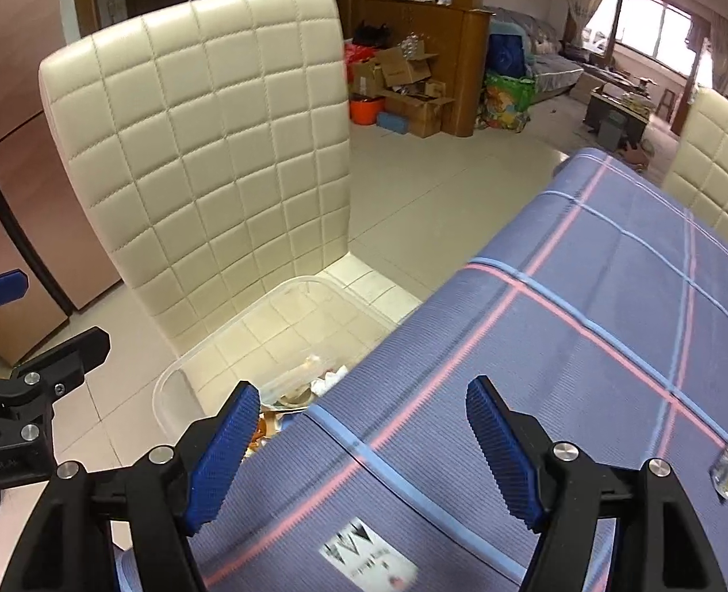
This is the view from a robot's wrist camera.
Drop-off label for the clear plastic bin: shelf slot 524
1. The white label seen at (368,561) from the blue plaid cloth seen at (621,332), distance, in mm? Just the number.
236
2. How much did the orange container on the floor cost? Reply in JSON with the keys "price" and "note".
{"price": null, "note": "The photo can't show what the orange container cost."}
3. Estimate how far from the lens the white label seen at (368,561) is. Give it in mm. Just the number.
134
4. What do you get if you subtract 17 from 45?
Subtracting 17 from 45 gives 28.
5. Could you work out the distance between the spot at (414,231) and the spot at (539,25), in mm? Just the number.
4474
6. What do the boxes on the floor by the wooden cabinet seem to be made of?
They seem to be made of cardboard.
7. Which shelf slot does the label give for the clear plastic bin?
Shelf slot 524
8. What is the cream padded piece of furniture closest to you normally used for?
Sitting on
9. Tell me if the spot at (402,22) is farther away than the blue plaid cloth seen at (621,332). (yes/no)
yes
